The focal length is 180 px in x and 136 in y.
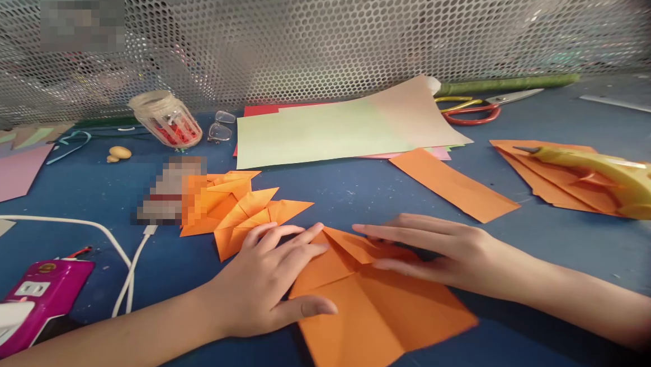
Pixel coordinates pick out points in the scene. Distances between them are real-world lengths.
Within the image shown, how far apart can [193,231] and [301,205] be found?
153mm

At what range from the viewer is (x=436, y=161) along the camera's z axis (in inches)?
13.23

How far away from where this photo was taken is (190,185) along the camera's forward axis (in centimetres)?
21.1

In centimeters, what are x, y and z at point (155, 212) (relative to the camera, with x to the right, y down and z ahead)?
(-25.1, 5.9, 20.7)

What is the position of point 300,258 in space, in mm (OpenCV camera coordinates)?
(-24, 93, 170)

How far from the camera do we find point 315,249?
0.621 ft

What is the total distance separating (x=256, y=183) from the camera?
266 mm

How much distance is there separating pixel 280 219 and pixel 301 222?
2.9 centimetres

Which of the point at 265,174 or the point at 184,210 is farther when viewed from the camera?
the point at 265,174

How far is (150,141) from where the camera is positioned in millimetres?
299

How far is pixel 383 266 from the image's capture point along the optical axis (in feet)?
0.65

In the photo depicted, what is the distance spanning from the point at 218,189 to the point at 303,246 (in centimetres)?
15.5

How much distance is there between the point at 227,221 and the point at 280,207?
0.07 m

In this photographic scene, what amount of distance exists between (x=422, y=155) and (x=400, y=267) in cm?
23.2

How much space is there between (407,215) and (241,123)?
368mm

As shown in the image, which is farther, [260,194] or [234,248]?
[260,194]

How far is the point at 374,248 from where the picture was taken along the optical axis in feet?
0.71

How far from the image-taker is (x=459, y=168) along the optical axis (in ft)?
1.10

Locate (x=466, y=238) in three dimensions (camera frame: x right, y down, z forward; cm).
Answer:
(10.3, 5.7, 18.0)

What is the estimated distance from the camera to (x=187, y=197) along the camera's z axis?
21.1 cm

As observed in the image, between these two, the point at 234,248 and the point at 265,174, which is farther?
the point at 265,174
